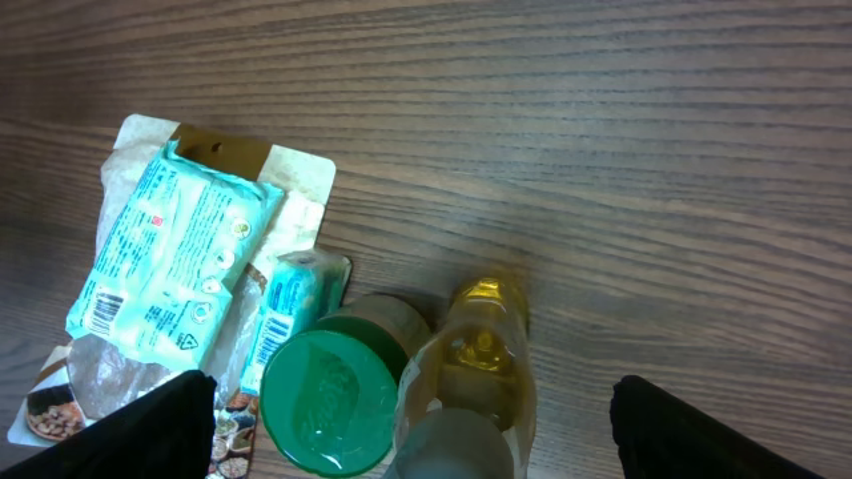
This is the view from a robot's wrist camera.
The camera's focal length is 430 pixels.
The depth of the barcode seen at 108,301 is 0.24 m.
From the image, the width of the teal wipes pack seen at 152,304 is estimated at 0.07 m.
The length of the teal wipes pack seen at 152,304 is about 0.12 m.
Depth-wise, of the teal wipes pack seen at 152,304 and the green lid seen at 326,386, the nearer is the green lid.
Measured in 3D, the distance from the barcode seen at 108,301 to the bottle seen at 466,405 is 0.23 m.
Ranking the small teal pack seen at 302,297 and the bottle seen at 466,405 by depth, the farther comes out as the small teal pack.
